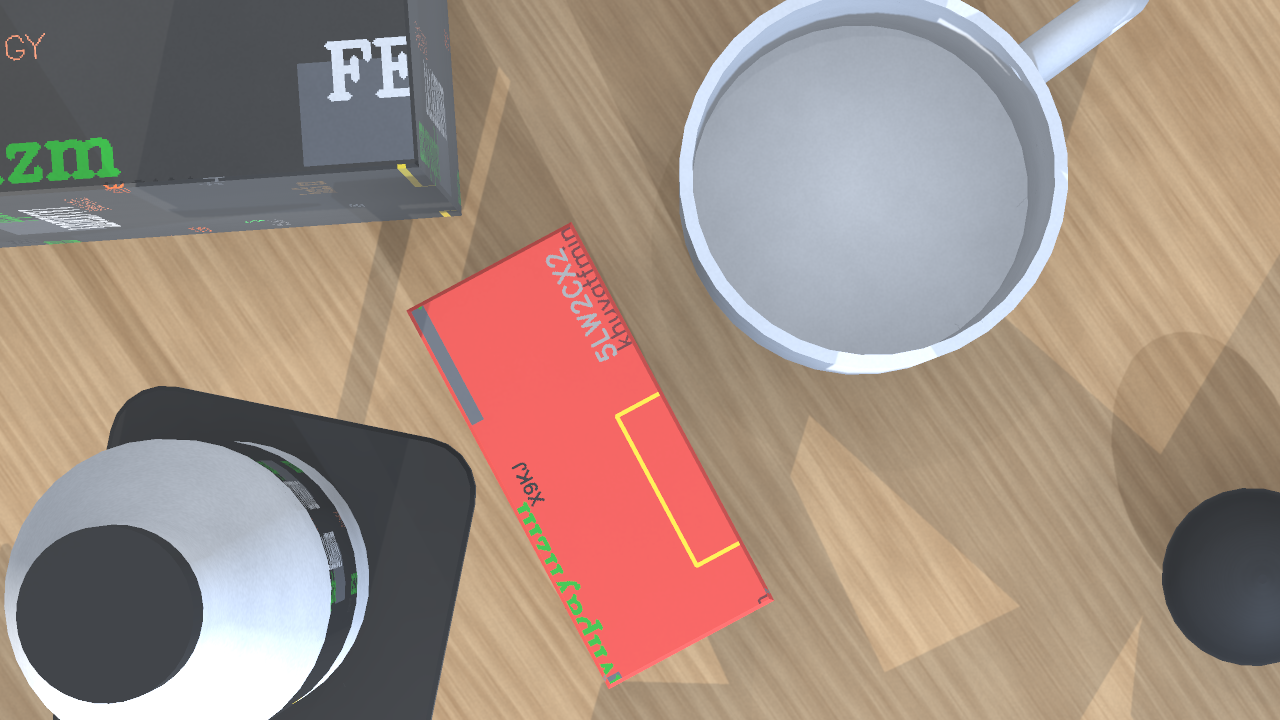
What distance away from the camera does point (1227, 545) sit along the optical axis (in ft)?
3.72

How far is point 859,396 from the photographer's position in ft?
3.85

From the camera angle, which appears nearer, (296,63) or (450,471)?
(296,63)

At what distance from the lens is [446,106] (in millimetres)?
1129

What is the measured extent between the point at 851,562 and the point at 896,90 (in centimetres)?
11.6

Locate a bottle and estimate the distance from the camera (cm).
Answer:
(185, 583), 80.9 cm

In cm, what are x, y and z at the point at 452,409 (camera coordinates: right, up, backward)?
(-4.6, -1.2, -117.5)

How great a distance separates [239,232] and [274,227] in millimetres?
11

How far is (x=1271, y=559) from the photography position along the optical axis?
1130 millimetres

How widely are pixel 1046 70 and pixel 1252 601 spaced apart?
0.14 m

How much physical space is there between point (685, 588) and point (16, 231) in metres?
0.21

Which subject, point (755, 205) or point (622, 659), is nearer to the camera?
point (622, 659)

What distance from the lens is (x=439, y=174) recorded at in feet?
3.50

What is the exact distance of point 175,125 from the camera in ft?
3.20

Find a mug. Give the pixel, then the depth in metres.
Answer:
[879, 174], 1.171 metres

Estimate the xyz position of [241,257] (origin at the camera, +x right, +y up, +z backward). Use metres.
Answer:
(-0.098, 0.025, -1.176)

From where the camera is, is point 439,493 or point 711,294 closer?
point 439,493

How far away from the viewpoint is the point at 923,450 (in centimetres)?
117.4

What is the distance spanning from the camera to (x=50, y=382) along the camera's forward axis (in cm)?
117.5
